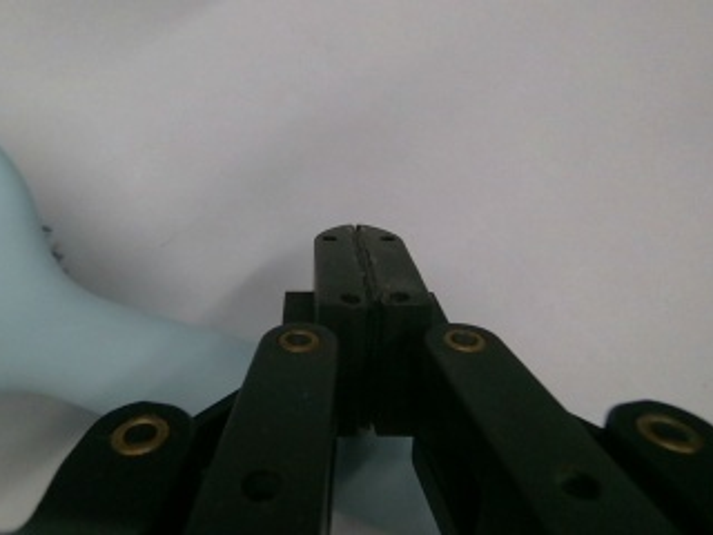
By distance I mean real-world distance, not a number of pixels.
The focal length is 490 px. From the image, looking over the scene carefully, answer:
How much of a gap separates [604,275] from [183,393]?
11.6cm

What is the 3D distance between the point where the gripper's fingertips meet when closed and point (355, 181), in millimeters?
37

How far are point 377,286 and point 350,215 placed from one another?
5.3 cm

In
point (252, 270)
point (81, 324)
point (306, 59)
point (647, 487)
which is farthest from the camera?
point (306, 59)

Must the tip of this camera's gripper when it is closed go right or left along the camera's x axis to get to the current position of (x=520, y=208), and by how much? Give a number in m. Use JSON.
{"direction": "right", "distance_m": 0.045}

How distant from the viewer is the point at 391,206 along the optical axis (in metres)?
0.137

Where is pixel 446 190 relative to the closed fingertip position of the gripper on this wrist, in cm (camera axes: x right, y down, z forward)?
(2.4, -2.4, 2.9)

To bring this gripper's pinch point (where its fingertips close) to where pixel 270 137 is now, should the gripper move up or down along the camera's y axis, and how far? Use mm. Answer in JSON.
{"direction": "up", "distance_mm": 40}

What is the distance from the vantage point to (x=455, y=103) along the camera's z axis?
151mm

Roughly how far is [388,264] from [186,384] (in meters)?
0.043

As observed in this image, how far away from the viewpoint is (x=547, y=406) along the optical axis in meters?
0.063

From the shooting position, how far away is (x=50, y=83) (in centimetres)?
13.5

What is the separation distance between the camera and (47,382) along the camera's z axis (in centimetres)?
8.5

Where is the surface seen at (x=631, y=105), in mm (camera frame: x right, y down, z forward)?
(87, -51, 160)

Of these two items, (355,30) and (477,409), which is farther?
(355,30)

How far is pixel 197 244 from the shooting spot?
0.414ft

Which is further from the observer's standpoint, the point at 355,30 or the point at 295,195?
the point at 355,30

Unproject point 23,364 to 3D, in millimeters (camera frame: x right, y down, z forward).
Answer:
(-65, 19, 89)

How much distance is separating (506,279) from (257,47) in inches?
4.02

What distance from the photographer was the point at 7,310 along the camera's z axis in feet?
0.284

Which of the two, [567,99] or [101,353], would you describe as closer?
[101,353]

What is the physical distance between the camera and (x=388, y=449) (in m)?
0.101

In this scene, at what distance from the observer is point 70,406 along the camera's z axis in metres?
0.110

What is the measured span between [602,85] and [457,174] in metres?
0.061

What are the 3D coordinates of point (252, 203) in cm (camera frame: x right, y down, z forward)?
(-2.9, -1.8, 13.2)

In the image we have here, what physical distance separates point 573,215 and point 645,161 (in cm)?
3.2

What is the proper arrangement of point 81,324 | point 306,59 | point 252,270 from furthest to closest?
point 306,59
point 252,270
point 81,324
